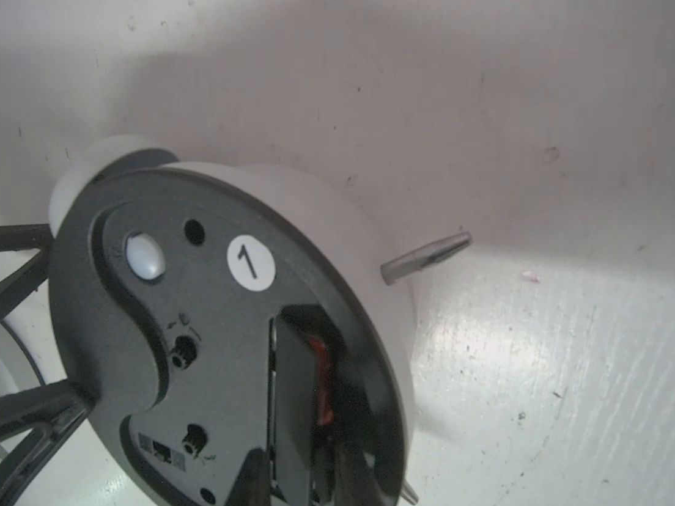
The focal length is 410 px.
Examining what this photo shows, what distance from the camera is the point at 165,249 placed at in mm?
98

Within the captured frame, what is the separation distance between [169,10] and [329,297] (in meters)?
0.119

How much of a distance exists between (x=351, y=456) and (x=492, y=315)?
66 millimetres

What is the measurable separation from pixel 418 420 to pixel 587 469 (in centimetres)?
4.9

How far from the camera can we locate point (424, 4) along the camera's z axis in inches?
4.44

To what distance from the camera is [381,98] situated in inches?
4.87

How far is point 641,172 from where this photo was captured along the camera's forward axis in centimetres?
11.2

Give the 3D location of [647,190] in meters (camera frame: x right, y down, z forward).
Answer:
(0.073, -0.015, 0.113)

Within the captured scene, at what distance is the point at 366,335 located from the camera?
83mm

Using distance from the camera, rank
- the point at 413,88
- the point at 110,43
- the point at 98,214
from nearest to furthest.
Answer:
the point at 98,214 < the point at 413,88 < the point at 110,43

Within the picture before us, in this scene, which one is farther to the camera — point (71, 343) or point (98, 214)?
point (71, 343)

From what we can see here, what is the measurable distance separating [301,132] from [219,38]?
0.138 feet

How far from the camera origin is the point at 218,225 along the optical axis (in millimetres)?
88

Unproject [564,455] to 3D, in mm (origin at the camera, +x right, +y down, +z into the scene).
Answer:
(69, 59, 144)

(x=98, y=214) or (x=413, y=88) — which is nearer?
(x=98, y=214)

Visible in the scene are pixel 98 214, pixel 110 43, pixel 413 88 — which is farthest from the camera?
pixel 110 43

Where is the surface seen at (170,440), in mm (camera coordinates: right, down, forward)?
(-54, 56, 125)

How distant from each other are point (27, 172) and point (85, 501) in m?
0.234

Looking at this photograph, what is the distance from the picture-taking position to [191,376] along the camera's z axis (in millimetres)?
111

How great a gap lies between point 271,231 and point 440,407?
101mm

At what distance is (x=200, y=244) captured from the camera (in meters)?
0.093

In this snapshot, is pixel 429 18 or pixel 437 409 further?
pixel 437 409

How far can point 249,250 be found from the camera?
8.8 cm
